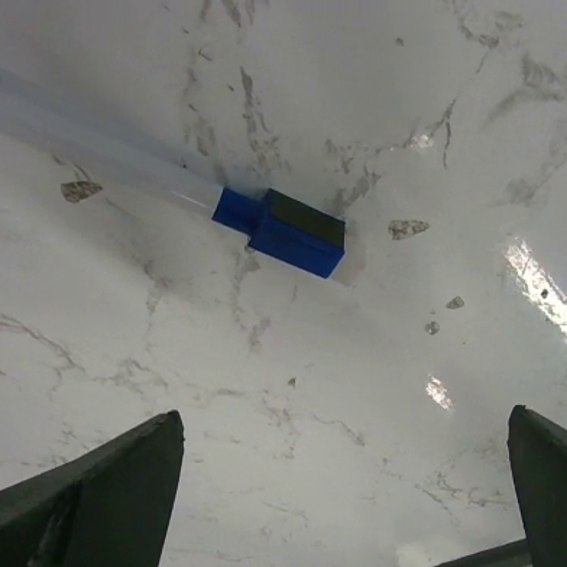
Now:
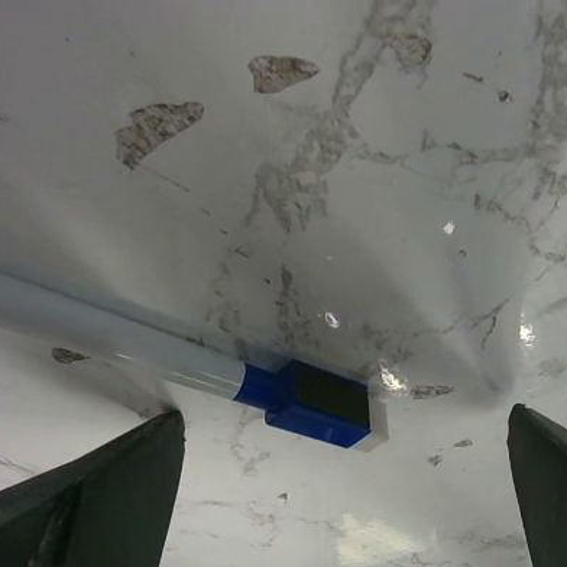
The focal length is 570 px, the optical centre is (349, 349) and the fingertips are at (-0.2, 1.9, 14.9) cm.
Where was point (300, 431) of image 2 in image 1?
[278, 255]
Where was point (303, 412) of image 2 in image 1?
[276, 226]
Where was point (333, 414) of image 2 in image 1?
[306, 232]
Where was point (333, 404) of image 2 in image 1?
[306, 222]
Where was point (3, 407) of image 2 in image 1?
[29, 262]
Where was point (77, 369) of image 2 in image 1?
[85, 210]
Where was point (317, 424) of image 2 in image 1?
[293, 244]
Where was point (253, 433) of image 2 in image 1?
[250, 290]
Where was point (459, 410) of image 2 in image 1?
[441, 255]
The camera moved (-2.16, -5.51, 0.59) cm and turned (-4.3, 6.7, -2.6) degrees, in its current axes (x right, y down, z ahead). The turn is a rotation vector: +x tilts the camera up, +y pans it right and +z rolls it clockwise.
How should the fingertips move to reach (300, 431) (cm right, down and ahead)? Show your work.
In image 1: (278, 255)
Lens distortion: small
With the camera's turn undone = (278, 255) rotated by (4.3, -6.7, 2.6) degrees = (213, 203)
Parallax in y = 203 - 431 = -228 px
Pixels from centre = 203 - 349 = -146 px
Depth = (focal length * move down - pixels from centre * move ahead) / parallax = (570 * (-5.51) - (-146) * 0.59) / (-228) = (-3140.7 - (-86.14)) / (-228) = -3054.56 / (-228) = 13.4 cm
Right of the camera = (x - centre x) * depth / focal length = (300 - 349) * 13.4 / 570 = -1.2 cm
Down from the camera = (y - centre y) * depth / focal length = (431 - 349) * 13.4 / 570 = 1.9 cm
Offset = (right, down, depth) - fingertips = (-1.2, 1.9, 13.4) - (-0.2, 1.9, 14.9) = (-1.0, 0.0, -1.5) cm
Between the fingers? maybe
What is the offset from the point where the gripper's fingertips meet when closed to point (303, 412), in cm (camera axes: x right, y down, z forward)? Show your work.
In image 1: (276, 226)
Lens distortion: small
With the camera's turn undone = (276, 226) rotated by (4.3, -6.7, 2.6) degrees = (212, 172)
Parallax in y = 172 - 412 = -240 px
Pixels from centre = 172 - 349 = -177 px
Depth = (focal length * move down - pixels from centre * move ahead) / parallax = (570 * (-5.51) - (-177) * 0.59) / (-240) = (-3140.7 - (-104.43)) / (-240) = -3036.27 / (-240) = 12.7 cm
Right of the camera = (x - centre x) * depth / focal length = (303 - 349) * 12.7 / 570 = -1.0 cm
Down from the camera = (y - centre y) * depth / focal length = (412 - 349) * 12.7 / 570 = 1.4 cm
Offset = (right, down, depth) - fingertips = (-1.0, 1.4, 12.7) - (-0.2, 1.9, 14.9) = (-0.8, -0.5, -2.2) cm
Between the fingers? no
